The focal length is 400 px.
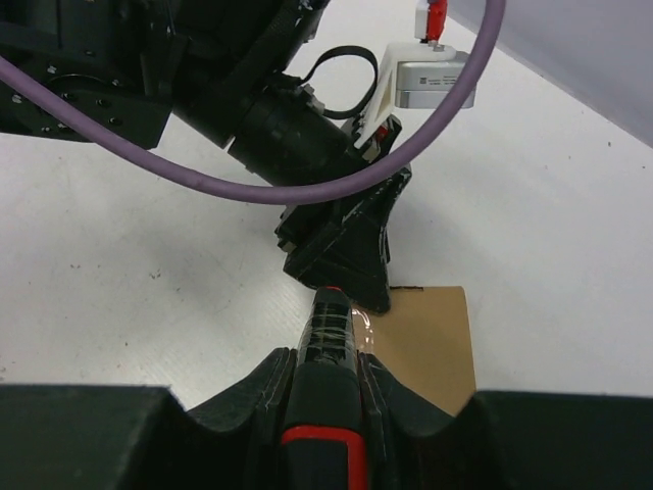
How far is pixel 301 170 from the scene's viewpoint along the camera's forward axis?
0.241 meters

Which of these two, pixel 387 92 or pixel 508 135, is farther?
pixel 508 135

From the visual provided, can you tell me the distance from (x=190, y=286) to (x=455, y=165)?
277 millimetres

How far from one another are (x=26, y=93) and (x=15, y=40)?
0.075 ft

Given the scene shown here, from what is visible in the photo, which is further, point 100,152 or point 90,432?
point 100,152

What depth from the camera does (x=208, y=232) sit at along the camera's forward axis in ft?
1.243

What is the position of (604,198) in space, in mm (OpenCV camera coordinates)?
(266, -43, 377)

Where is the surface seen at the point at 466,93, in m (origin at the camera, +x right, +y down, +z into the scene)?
(0.056, -0.059, 0.158)

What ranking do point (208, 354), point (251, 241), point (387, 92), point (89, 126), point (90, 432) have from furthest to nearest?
point (251, 241) > point (208, 354) > point (387, 92) > point (89, 126) > point (90, 432)

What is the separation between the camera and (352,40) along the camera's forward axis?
0.458 metres

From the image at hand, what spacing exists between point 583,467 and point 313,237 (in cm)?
21.1

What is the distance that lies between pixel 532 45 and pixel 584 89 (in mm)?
77

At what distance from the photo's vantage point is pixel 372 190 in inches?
8.86

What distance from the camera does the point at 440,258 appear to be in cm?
36.2

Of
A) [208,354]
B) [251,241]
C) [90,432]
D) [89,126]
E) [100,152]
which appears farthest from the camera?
[100,152]

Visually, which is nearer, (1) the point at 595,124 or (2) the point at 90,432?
(2) the point at 90,432

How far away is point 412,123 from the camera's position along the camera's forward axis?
0.415m

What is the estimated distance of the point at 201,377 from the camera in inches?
13.07

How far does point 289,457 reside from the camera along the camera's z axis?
82 mm

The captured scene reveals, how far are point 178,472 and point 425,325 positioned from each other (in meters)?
0.269

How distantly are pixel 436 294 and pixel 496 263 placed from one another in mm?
94

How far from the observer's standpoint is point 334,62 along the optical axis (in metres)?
0.447

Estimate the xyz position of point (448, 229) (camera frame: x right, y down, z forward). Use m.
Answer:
(0.115, -0.013, 0.372)
